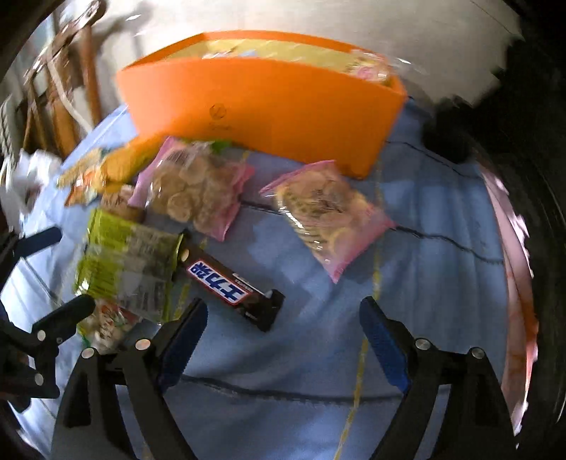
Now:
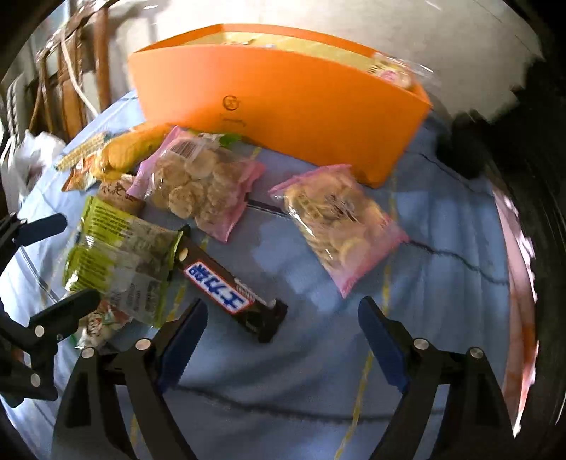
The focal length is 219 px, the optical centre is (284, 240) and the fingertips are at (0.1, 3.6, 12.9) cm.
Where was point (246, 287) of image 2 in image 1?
[244, 280]
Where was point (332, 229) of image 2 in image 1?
[321, 221]
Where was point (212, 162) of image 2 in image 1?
[205, 168]
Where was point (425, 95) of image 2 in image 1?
[401, 88]
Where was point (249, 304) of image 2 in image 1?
[248, 296]
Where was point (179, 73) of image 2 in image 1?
[166, 87]
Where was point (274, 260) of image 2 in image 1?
[268, 253]
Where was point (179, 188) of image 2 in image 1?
[177, 195]
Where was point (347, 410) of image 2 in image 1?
[348, 392]
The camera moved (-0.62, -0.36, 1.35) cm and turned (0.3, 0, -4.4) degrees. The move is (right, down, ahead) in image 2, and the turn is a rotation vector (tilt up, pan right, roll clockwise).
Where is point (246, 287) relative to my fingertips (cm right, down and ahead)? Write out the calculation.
In image 1: (244, 280)
Lens distortion: small
Without the rotation = (244, 280) rotated by (-0.3, 0, 4.4) degrees = (241, 278)
Disparity in y = 278 − 287 = -9 px, too small to triangulate
Depth by eye ≈ 14.2 cm
Right of the camera = (x − centre x) × depth ÷ focal length = (246 − 284) × 14.2 ÷ 219 = -2.5 cm
Down from the camera = (y − centre y) × depth ÷ focal length = (287 − 240) × 14.2 ÷ 219 = 3.0 cm
Offset = (right, down, depth) − fingertips = (-2.5, 3.0, 14.2) − (0.1, 3.6, 12.9) = (-2.6, -0.6, 1.3) cm
Would the fingertips close on that exact spot? maybe
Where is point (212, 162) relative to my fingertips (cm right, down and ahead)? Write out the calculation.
In image 1: (205, 168)
Lens distortion: small
Without the rotation = (205, 168) rotated by (-0.3, 0, 4.4) degrees = (211, 163)
Disparity in x = 211 − 212 = -1 px, too small to triangulate
Depth by eye ≈ 16.8 cm
Right of the camera ≈ -6.0 cm
Down from the camera ≈ -6.5 cm
Offset = (right, down, depth) − fingertips = (-6.0, -6.5, 16.8) − (0.1, 3.6, 12.9) = (-6.1, -10.1, 3.9) cm
Would the fingertips close on that exact spot? no
